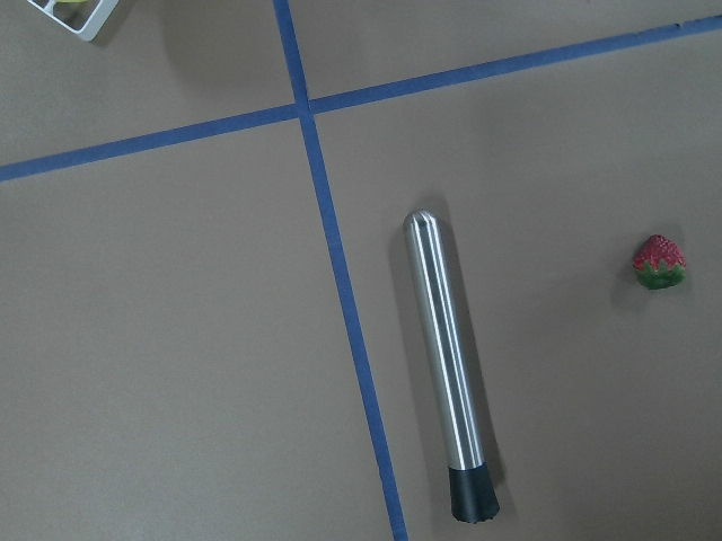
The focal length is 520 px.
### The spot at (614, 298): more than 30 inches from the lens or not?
No

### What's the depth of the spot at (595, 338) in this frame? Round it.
Roughly 14 inches

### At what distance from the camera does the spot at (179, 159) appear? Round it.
Roughly 14 inches

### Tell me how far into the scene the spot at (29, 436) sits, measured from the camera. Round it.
Roughly 14 inches

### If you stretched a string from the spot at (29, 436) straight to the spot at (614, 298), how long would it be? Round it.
Roughly 16 inches

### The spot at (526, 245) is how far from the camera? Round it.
Roughly 14 inches

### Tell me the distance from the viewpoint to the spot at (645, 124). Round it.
Roughly 14 inches

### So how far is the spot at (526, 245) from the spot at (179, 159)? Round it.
Roughly 10 inches

